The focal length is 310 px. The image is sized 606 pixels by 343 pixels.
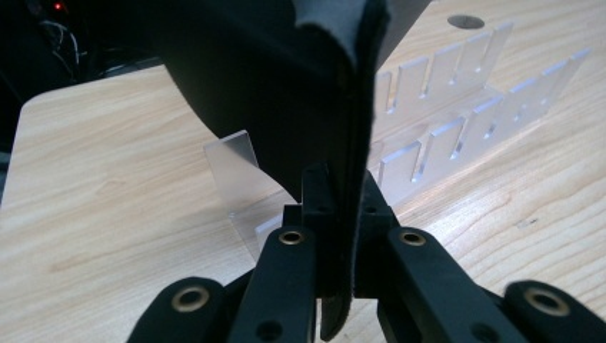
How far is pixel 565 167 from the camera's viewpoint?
24.8 centimetres

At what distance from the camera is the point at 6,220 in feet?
0.735

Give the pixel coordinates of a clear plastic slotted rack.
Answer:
(448,107)

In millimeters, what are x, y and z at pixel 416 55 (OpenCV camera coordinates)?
(138, -142, 376)

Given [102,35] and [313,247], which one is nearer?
[313,247]

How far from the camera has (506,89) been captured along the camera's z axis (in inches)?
12.73

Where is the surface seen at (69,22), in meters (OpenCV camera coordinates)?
(-1.044, -0.668, 1.373)

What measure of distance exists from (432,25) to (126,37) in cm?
159.0

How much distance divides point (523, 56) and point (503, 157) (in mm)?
195

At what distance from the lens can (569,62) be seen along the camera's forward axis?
234mm

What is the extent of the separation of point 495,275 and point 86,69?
176.1 cm

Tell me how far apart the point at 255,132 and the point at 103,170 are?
15.9cm

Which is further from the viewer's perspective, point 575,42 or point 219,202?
point 575,42

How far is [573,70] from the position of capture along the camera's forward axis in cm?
25.1

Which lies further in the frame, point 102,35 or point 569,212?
point 102,35

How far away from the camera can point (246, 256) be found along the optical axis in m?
0.203

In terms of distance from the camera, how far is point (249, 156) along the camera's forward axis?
191 mm

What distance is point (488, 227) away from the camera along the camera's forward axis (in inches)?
8.42
